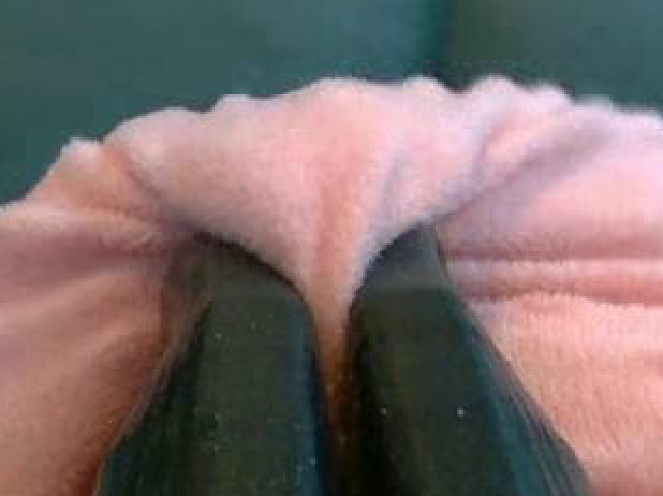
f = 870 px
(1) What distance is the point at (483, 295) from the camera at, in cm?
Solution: 11.2
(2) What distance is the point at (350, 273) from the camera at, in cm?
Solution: 8.3
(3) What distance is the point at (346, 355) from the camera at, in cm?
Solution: 7.7
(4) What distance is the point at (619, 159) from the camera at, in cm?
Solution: 12.7
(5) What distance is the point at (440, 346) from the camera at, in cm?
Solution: 7.2
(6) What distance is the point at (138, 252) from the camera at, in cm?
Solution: 10.5
